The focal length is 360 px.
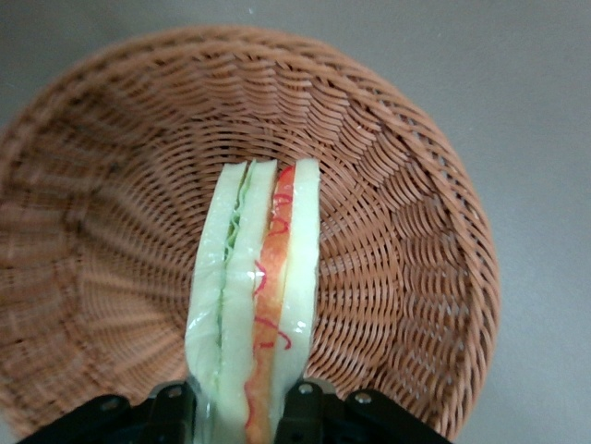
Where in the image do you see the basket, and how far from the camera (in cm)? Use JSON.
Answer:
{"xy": [397, 194], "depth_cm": 20.7}

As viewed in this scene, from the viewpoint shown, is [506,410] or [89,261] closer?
[89,261]

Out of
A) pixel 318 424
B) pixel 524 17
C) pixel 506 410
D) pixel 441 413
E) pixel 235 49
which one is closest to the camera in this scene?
pixel 318 424

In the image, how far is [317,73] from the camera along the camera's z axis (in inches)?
6.80

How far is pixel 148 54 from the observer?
17.3 cm

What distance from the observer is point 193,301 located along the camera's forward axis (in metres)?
0.134

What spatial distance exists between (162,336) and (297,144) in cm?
15.6

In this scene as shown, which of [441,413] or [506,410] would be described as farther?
[506,410]

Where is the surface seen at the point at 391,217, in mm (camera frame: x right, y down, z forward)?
(58, -6, 224)

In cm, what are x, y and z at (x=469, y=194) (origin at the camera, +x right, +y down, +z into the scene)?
(8.6, -1.6, 18.0)

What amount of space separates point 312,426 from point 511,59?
24.2cm

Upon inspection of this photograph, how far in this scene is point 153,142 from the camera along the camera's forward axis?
0.220m

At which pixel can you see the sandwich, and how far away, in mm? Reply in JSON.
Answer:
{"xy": [255, 295], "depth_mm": 131}

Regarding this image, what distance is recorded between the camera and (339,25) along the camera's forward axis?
22.4 cm

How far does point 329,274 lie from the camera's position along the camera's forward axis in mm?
227

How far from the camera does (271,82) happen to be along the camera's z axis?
0.187 metres

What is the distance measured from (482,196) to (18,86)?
1.034 feet

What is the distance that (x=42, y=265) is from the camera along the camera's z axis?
0.219m

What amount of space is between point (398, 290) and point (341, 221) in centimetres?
5.9
